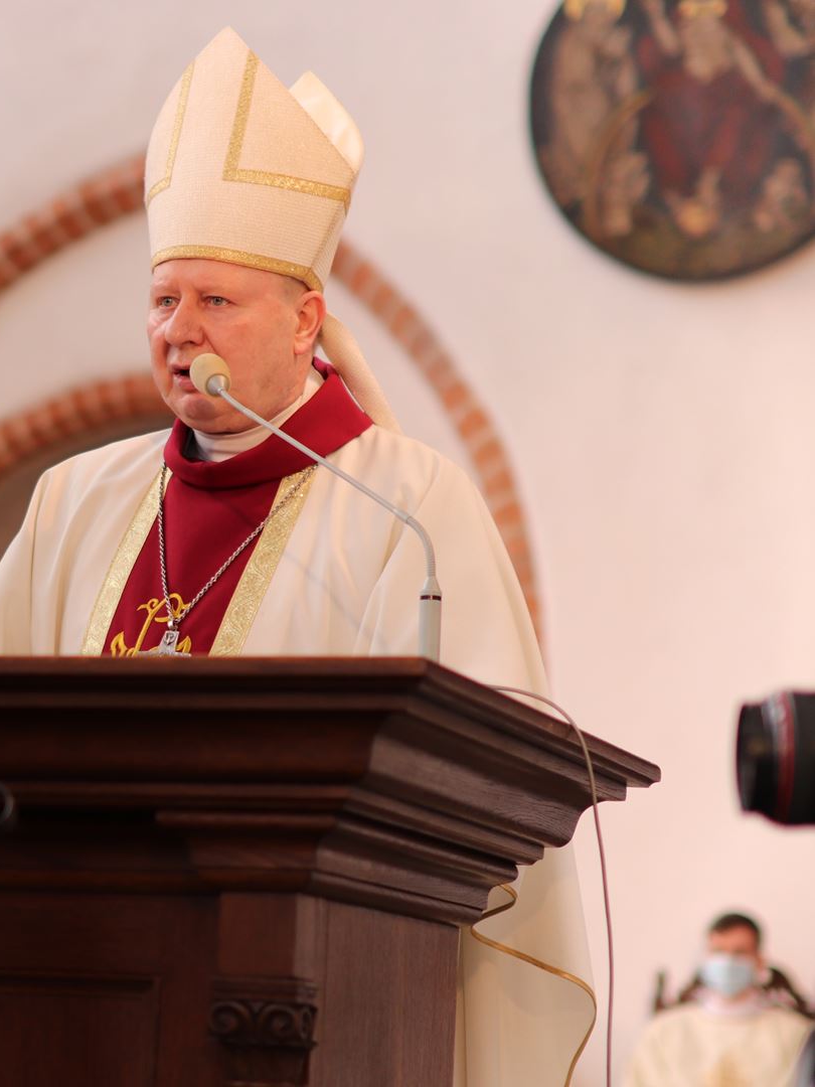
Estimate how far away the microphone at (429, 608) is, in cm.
419.1
